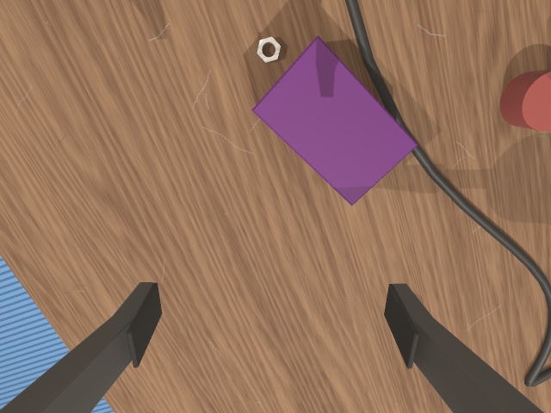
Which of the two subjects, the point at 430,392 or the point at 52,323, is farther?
the point at 430,392

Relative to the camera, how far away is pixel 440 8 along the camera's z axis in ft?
0.660

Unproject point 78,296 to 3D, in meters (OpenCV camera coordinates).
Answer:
(-0.158, 0.072, 0.272)

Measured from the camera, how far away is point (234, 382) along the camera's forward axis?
0.303 metres

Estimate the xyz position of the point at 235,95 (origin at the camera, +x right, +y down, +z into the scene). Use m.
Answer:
(-0.026, -0.072, 0.219)

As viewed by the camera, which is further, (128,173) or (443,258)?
(443,258)

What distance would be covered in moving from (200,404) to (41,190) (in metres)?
0.228

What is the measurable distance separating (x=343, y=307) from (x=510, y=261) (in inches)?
5.19

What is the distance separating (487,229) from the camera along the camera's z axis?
0.244 metres

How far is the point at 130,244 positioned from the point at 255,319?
115mm

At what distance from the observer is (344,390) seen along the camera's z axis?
305 mm

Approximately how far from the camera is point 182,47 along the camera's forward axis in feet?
0.686

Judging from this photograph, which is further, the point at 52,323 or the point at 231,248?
the point at 52,323

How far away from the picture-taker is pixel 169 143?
22.9cm

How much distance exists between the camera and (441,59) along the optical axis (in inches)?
8.30

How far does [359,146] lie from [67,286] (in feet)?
0.809

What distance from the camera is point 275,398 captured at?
309 millimetres
